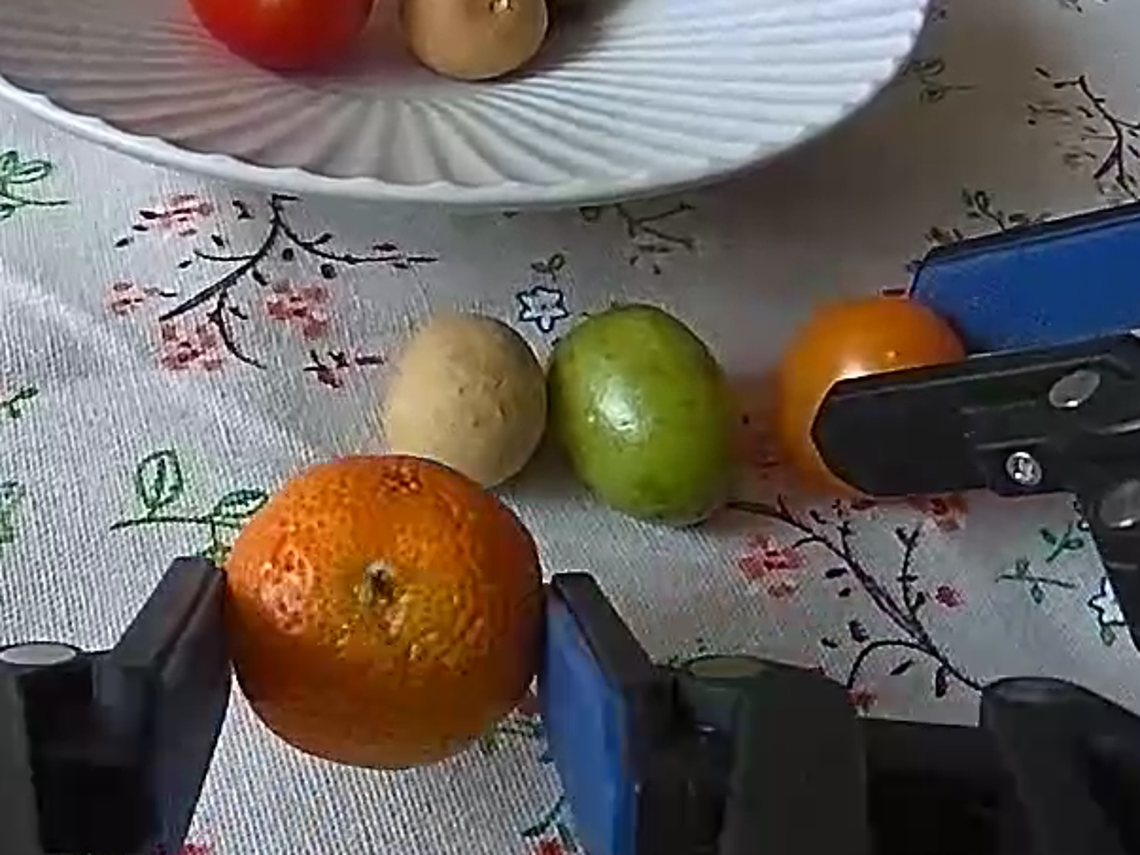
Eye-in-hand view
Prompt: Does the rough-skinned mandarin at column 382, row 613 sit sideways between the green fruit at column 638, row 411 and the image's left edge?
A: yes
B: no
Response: A: yes

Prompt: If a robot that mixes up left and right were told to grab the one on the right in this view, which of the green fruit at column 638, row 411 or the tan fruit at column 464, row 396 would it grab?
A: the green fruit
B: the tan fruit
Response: B: the tan fruit

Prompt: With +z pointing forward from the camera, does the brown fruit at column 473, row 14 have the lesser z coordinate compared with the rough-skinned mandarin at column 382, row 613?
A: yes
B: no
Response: B: no

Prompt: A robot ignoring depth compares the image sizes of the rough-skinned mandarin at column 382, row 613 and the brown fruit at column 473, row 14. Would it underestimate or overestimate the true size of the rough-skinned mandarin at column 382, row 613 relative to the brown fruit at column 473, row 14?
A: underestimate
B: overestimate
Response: B: overestimate

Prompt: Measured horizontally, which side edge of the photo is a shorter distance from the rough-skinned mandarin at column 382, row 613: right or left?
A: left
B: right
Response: A: left

